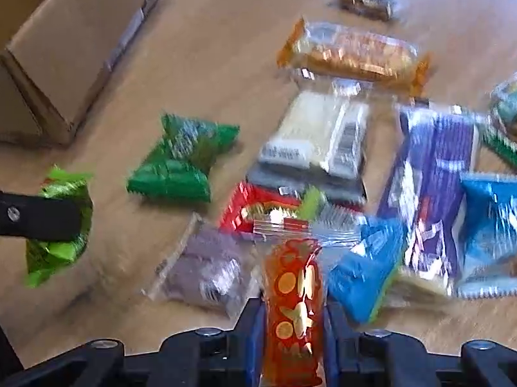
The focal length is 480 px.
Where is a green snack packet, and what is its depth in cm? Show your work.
Position in the image: (179, 162)
Endpoints: (165, 198), (199, 119)
Span in the image = sqrt((199 - 165)^2 + (198 - 119)^2) = 86 px
Physical span ≈ 5.4 cm
Depth = focal length * physical span / span in the image = 480 * 5.4 / 86 = 30.1 cm
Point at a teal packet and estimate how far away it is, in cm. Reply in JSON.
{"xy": [498, 269], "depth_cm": 23.7}
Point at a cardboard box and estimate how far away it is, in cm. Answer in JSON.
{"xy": [11, 60], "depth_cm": 25.9}
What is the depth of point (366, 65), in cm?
31.6
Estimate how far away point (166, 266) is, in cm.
27.2
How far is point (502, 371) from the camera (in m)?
0.08
